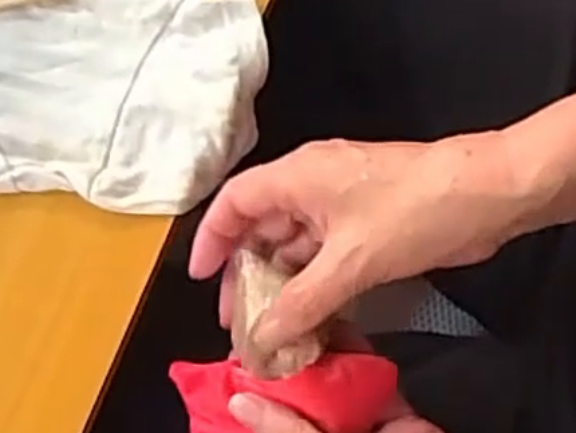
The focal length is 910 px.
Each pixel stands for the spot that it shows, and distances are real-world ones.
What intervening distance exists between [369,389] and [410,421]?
0.03 meters

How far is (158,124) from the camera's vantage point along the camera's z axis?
43.2 centimetres

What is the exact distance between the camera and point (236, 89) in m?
0.43

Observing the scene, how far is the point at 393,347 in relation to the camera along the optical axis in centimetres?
49.6

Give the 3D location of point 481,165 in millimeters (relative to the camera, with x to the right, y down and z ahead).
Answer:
(75, -20, 350)

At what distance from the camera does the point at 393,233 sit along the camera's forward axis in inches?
13.75

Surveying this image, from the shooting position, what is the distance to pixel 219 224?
0.41 meters

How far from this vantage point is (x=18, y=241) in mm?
426

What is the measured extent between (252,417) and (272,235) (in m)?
0.08

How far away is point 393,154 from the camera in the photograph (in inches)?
14.23

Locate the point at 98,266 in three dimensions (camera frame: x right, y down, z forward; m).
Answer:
(-0.088, 0.023, 0.424)

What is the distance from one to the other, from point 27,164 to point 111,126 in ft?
0.14

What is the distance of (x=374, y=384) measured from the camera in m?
0.39

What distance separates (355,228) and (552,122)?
0.09 metres

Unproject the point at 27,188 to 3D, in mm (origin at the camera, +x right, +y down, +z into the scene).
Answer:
(-121, -13, 425)

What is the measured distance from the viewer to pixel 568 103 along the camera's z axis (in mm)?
365

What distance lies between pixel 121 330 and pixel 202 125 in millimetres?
103

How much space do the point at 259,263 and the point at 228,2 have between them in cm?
13.2
